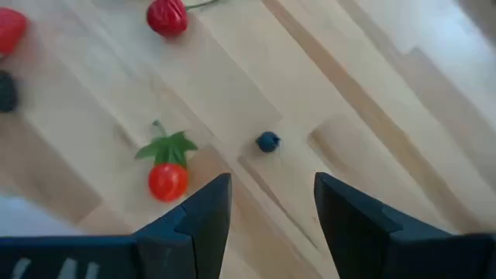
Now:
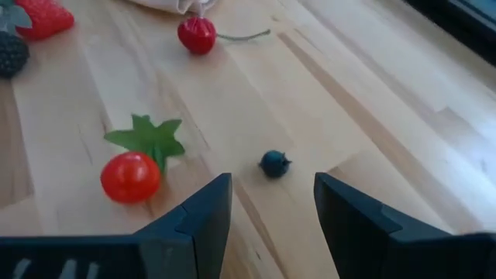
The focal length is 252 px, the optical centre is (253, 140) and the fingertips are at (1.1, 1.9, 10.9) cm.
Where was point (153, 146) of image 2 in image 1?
[171, 148]
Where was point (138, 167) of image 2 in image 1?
[172, 176]
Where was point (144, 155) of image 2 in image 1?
[171, 164]
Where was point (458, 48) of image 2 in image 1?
out of view
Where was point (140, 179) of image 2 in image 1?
[175, 182]
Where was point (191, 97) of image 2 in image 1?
[183, 88]
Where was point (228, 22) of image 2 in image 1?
out of view
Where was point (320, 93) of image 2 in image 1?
[298, 56]
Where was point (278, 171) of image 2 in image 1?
[272, 146]
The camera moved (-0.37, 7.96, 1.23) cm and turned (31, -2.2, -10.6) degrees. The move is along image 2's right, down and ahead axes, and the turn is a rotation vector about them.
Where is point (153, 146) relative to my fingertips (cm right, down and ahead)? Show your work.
In image 1: (171, 148)
Lens distortion: small
With the camera's turn undone = (171, 148) rotated by (-31, 2.2, 10.6) degrees = (155, 282)
Shift in y = 282 − 146 = 136 px
Pixels from centre = 282 − 140 = 142 px
Depth = (focal length × move down − pixels from centre × move ahead) ÷ shift = (252 × 7.96 − 142 × 1.23) ÷ 136 = (2005.92 − 174.66) ÷ 136 = 1831.26 ÷ 136 = 13.5 cm
Right of the camera = (x − centre x) × depth ÷ focal length = (153 − 253) × 13.5 ÷ 252 = -5.4 cm
Down from the camera = (y − centre y) × depth ÷ focal length = (146 − 140) × 13.5 ÷ 252 = 0.3 cm
Offset = (right, down, depth) − fingertips = (-5.4, 0.3, 13.5) − (1.1, 1.9, 10.9) = (-6.5, -1.6, 2.6) cm
Between the fingers? no
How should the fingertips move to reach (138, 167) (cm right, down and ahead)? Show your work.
In image 1: (172, 176)
Lens distortion: small
With the camera's turn undone = (172, 176) rotated by (-31, 2.2, 10.6) degrees = (143, 321)
Shift in y = 321 − 167 = 154 px
Pixels from centre = 321 − 140 = 181 px
Depth = (focal length × move down − pixels from centre × move ahead) ÷ shift = (252 × 7.96 − 181 × 1.23) ÷ 154 = (2005.92 − 222.63) ÷ 154 = 1783.29 ÷ 154 = 11.6 cm
Right of the camera = (x − centre x) × depth ÷ focal length = (138 − 253) × 11.6 ÷ 252 = -5.3 cm
Down from the camera = (y − centre y) × depth ÷ focal length = (167 − 140) × 11.6 ÷ 252 = 1.2 cm
Offset = (right, down, depth) − fingertips = (-5.3, 1.2, 11.6) − (1.1, 1.9, 10.9) = (-6.4, -0.7, 0.7) cm
Between the fingers? no
